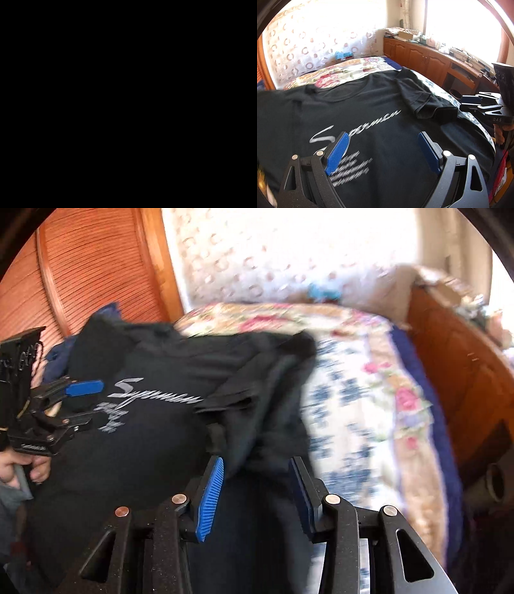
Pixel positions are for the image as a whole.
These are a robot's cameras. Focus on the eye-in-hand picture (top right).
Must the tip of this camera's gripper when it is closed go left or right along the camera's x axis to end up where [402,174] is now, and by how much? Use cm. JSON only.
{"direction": "right", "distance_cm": 3.0}

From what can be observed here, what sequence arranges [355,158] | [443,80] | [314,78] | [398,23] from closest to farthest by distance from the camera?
[355,158]
[314,78]
[443,80]
[398,23]

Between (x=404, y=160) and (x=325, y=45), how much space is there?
1.90 meters

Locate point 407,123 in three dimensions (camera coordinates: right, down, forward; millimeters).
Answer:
(48, 32, 190)

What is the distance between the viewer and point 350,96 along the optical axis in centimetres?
23.5

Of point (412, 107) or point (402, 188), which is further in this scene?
point (412, 107)

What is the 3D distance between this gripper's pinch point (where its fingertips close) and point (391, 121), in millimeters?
64

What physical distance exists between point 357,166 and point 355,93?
0.17 metres

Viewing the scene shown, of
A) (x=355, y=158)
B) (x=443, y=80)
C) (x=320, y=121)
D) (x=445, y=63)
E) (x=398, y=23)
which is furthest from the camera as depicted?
(x=398, y=23)

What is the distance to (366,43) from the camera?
61.95 inches

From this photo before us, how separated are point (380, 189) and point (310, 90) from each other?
27.7 centimetres

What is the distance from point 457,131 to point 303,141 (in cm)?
32.4

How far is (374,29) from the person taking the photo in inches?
56.79

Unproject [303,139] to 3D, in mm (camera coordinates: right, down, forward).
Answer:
(-155, 62, 139)

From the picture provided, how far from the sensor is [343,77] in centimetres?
81.3

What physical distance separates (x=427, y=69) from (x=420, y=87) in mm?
1192

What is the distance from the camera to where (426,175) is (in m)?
0.12

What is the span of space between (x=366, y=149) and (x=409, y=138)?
0.08m

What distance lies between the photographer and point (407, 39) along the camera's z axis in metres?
1.29

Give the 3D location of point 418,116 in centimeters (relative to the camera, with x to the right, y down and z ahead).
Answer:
(7.5, 1.9, 19.8)

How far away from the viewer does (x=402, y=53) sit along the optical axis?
147.8 cm

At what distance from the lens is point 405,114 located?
0.678ft

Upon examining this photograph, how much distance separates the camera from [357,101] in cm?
22.5

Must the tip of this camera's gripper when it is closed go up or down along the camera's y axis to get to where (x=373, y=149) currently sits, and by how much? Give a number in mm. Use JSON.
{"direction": "down", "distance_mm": 35}

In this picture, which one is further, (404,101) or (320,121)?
(404,101)

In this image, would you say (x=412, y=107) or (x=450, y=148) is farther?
(x=412, y=107)

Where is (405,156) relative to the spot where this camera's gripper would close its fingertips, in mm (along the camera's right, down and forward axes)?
(36, 45, 14)
